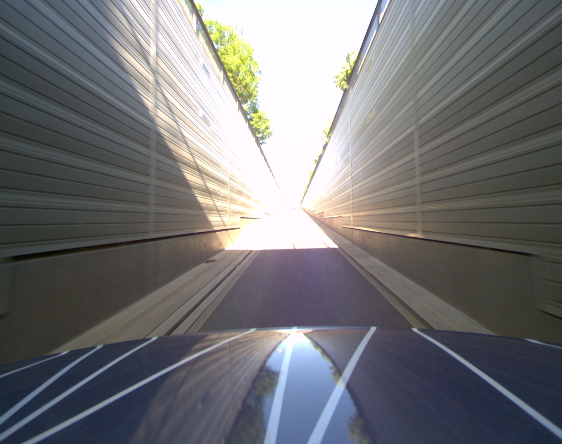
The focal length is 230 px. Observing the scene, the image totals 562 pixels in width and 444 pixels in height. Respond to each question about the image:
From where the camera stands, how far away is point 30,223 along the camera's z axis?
99.1 inches

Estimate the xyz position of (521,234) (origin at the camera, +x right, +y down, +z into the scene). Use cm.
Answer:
(235, 12, 213)

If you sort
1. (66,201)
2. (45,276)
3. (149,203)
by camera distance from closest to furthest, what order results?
(45,276), (66,201), (149,203)

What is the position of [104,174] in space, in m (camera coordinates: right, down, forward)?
(-2.44, -0.67, 3.37)

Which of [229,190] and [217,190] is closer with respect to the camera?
[217,190]

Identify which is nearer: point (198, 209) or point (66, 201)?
point (66, 201)

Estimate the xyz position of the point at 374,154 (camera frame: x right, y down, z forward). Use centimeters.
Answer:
(259, -185, 617)

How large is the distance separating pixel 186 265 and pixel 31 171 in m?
3.67

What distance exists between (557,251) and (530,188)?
0.59 meters

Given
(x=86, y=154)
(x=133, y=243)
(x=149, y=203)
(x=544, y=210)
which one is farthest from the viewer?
(x=149, y=203)

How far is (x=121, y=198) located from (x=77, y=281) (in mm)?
1287

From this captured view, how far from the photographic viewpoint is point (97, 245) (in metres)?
3.28

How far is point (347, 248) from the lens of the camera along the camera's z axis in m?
8.56

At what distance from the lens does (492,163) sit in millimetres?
2410

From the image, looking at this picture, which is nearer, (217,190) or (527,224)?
(527,224)

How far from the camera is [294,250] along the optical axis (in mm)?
9118

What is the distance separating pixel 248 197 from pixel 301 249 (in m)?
5.53

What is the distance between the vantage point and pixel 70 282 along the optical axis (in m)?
2.94

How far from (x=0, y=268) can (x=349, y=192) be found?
885 centimetres

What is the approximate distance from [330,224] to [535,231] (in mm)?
12982

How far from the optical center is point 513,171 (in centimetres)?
218

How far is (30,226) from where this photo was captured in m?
2.51

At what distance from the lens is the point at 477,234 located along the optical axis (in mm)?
2660
